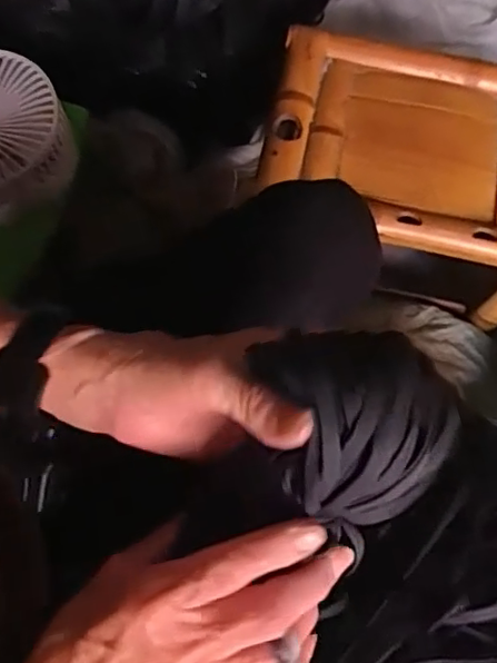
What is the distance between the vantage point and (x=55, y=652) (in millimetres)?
305

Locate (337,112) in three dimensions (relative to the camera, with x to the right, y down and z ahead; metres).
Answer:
(0.106, -0.263, 0.745)

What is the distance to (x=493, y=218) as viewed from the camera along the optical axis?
72.5 cm

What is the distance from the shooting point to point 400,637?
1.428ft

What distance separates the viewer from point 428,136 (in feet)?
2.425

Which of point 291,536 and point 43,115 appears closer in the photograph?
point 291,536

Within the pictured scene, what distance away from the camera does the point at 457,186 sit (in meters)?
0.725

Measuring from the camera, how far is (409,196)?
72.5 centimetres

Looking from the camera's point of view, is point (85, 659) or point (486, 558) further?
point (486, 558)

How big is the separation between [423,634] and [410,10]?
99.2 centimetres

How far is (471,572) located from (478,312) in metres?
0.428

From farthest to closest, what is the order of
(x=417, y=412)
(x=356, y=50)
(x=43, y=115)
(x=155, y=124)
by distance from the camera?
(x=155, y=124), (x=356, y=50), (x=43, y=115), (x=417, y=412)

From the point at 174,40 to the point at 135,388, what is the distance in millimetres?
667

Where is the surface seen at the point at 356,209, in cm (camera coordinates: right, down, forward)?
(8.2, -9.4, 48.3)

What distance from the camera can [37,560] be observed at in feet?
1.276

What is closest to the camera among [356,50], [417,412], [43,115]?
[417,412]

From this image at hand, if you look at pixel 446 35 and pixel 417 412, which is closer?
pixel 417 412

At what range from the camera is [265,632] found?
0.286 metres

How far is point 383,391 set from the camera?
0.882ft

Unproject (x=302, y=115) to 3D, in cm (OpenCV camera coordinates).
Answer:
(6.2, -24.7, 70.5)

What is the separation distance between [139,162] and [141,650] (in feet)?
2.428

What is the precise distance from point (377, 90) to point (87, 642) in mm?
671

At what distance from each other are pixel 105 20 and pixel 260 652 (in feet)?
2.501
